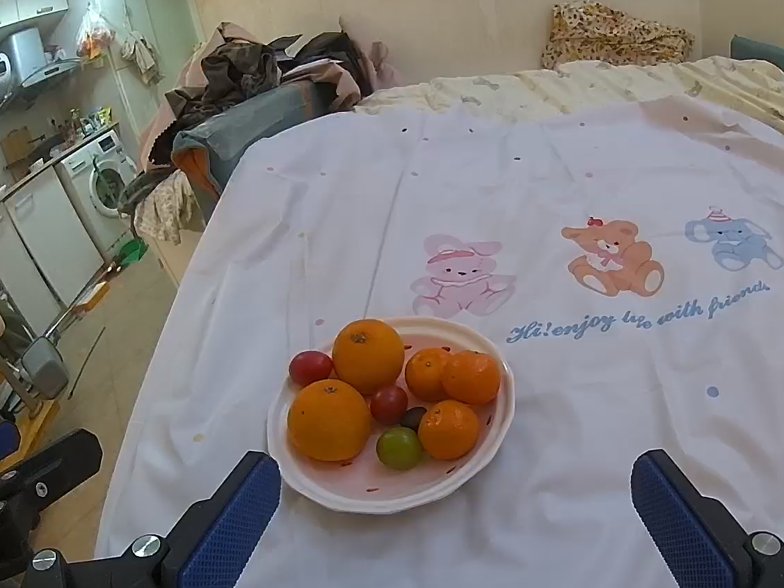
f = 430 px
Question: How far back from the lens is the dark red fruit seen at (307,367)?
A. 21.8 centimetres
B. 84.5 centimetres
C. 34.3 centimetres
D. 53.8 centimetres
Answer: C. 34.3 centimetres

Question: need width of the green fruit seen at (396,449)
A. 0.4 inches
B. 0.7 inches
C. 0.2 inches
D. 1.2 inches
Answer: D. 1.2 inches

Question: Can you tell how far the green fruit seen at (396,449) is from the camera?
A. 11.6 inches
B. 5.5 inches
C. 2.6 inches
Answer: A. 11.6 inches

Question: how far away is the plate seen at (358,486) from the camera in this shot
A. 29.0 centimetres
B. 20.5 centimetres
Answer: A. 29.0 centimetres

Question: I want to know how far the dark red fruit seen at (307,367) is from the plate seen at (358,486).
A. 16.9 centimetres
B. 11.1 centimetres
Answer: B. 11.1 centimetres

